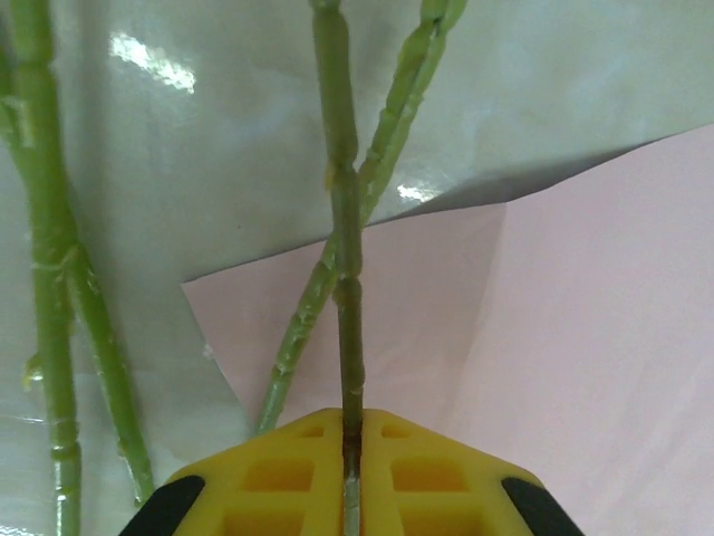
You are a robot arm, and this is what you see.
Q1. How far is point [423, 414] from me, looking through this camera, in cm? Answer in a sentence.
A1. Point [423, 414] sits about 11.2 centimetres away.

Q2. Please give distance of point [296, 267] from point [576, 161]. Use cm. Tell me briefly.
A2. Approximately 6.0 centimetres.

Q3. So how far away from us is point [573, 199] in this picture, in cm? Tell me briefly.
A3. Approximately 9.1 centimetres.

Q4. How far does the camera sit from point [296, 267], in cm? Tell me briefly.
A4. Maybe 8.7 centimetres.

